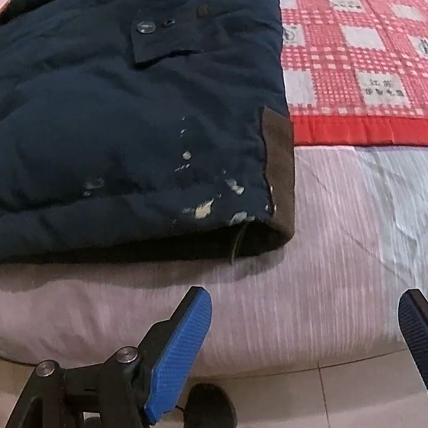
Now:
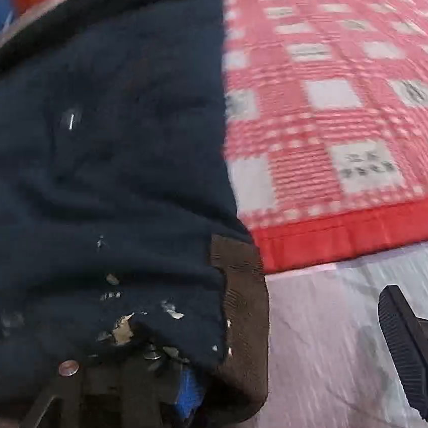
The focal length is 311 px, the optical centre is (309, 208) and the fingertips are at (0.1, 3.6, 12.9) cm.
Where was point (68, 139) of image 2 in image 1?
[145, 43]
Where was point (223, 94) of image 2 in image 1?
[280, 25]
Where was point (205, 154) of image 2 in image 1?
[272, 58]
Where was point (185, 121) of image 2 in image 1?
[252, 38]
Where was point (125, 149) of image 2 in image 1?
[201, 52]
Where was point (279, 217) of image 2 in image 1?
[316, 110]
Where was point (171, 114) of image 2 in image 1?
[240, 32]
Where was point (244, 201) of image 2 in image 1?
[291, 96]
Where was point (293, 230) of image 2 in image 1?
[326, 120]
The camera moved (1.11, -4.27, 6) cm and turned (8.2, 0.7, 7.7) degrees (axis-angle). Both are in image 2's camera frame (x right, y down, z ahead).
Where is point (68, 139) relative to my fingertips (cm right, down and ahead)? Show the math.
Same point in image 1: (145, 43)
Lens distortion: too large to triangulate
Depth by eye ≈ 15.2 cm
Right of the camera ≈ -15.5 cm
Down from the camera ≈ -4.5 cm
From the fingertips = (right, down, depth) − fingertips = (-15.5, -4.5, 15.2) − (0.1, 3.6, 12.9) = (-15.6, -8.1, 2.3) cm
Between the fingers? no
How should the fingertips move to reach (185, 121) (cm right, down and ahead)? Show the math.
Same point in image 1: (252, 38)
Lens distortion: significant, but it mostly cancels in the depth
With the camera's turn undone = (252, 38) rotated by (-8.2, -0.7, -7.7) degrees = (234, 100)
Disparity in x = 234 − 185 = 49 px
Pixels from centre = 234 − 309 = -75 px
Depth = (focal length × move right − pixels from centre × move ahead) ÷ disparity = (311 × 1.11 − (-75) × 6) ÷ 49 = (345.21 − (-450)) ÷ 49 = 795.21 ÷ 49 = 16.2 cm
Right of the camera ≈ -7.1 cm
Down from the camera ≈ -5.0 cm
From the fingertips = (right, down, depth) − fingertips = (-7.1, -5.0, 16.2) − (0.1, 3.6, 12.9) = (-7.2, -8.6, 3.3) cm
Between the fingers? no
